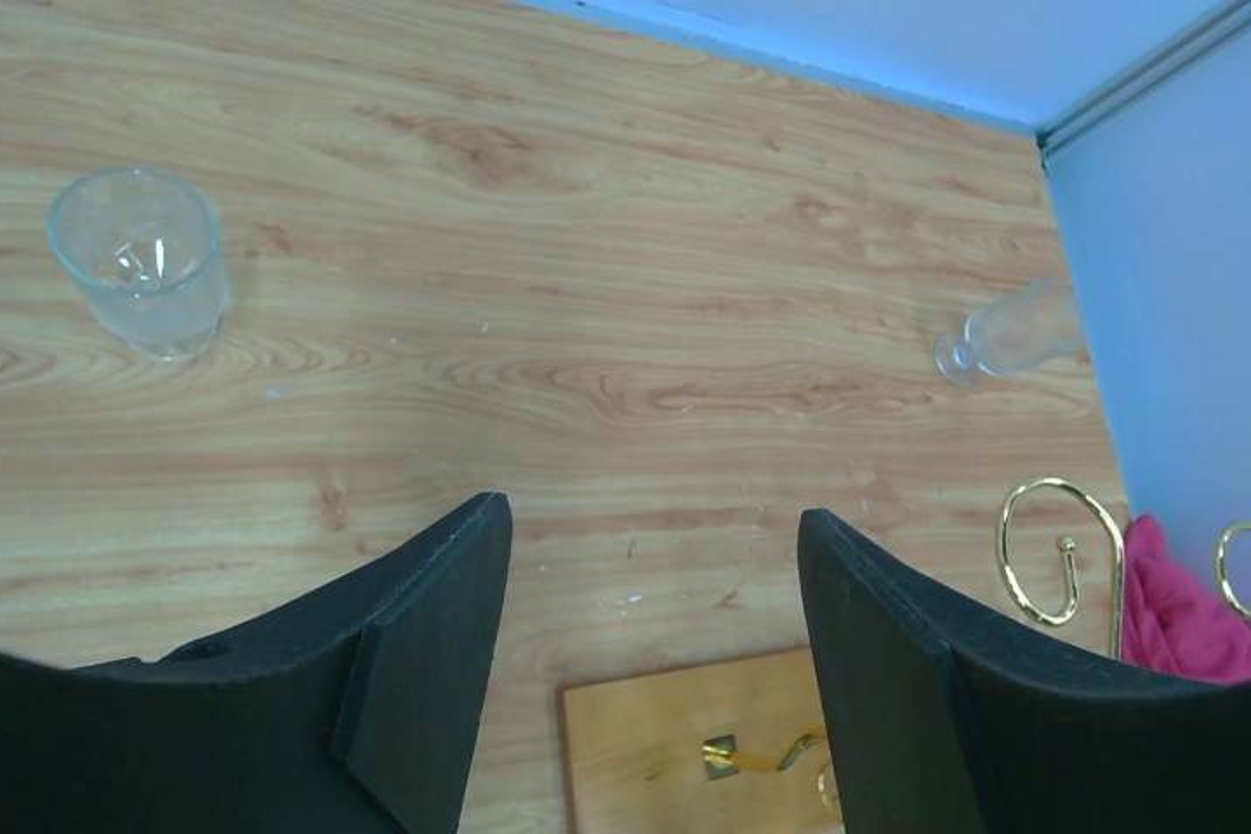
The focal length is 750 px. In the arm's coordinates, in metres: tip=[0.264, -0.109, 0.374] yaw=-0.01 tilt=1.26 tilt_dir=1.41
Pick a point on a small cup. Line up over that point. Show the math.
Small cup: at (132, 225)
Where the gripper would land: (410, 636)
Error right in the picture ≈ -0.175 m
Error up in the picture ≈ 0.191 m
Picture right, in the arm's axes = (cos(yaw), sin(yaw)) = (cos(-0.01), sin(-0.01)) = (1.000, -0.010)
Picture up, in the arm's axes = (-sin(yaw), cos(yaw)) = (0.010, 1.000)
Move = error right × picture right + error up × picture up = -0.175 × (1.000, -0.010) + 0.191 × (0.010, 1.000) = (-0.173, 0.193) m
Target = tip + move = (0.264, -0.109) + (-0.173, 0.193) = (0.091, 0.084) m
Length of the move = √((-0.173)² + 0.193²) = 0.259 m
Lined up before the move (within 0.02 m)? 0.259 ≥ 0.02, so no
